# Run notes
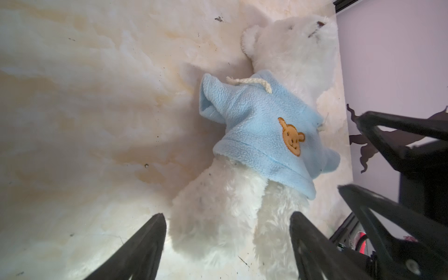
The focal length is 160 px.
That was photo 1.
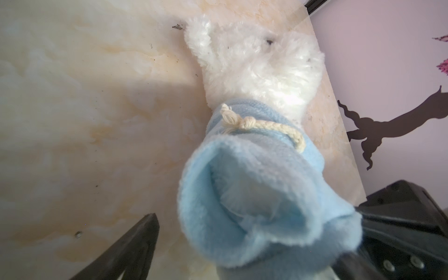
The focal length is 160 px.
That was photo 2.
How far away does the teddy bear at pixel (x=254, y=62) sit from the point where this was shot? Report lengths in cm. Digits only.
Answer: 14.2
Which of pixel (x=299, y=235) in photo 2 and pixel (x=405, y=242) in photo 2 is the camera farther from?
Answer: pixel (x=405, y=242) in photo 2
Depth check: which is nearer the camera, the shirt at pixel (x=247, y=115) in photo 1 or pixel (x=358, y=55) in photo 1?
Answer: shirt at pixel (x=247, y=115) in photo 1
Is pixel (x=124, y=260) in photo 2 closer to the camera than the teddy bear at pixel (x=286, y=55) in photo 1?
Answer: Yes.
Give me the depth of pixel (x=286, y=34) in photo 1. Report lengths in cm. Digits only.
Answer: 19.8
